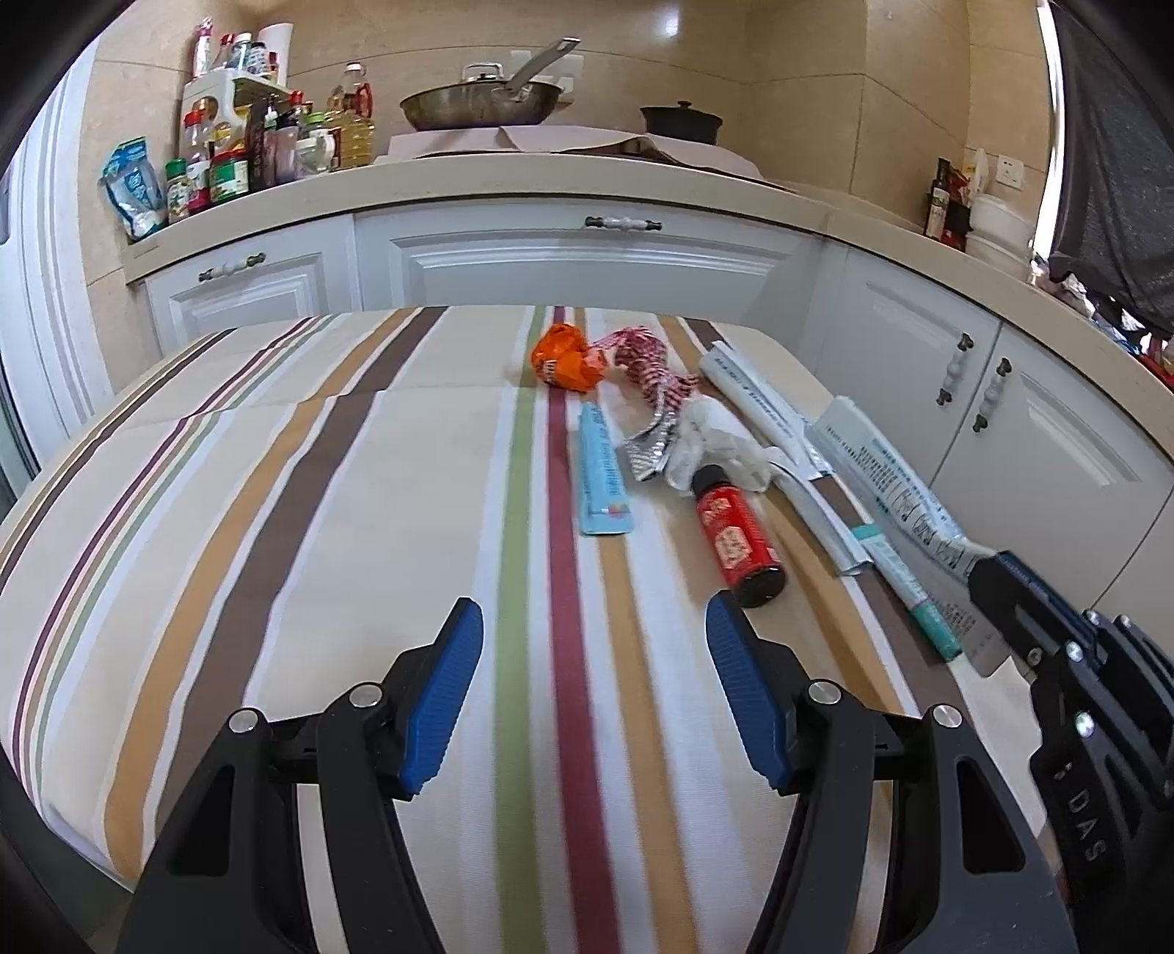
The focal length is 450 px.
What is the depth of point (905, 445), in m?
0.619
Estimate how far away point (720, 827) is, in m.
0.104
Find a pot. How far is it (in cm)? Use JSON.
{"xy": [679, 120], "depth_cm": 69.1}
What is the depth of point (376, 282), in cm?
55.0
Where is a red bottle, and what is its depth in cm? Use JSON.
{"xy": [748, 561], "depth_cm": 16.3}
